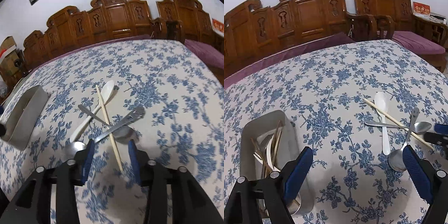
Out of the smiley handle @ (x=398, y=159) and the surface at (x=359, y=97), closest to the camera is the smiley handle @ (x=398, y=159).
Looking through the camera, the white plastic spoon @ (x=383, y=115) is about 11.1 in away.
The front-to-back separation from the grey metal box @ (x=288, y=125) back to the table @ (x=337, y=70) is 7.3 in.
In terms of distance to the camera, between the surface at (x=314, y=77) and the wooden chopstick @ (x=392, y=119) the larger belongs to the surface at (x=314, y=77).
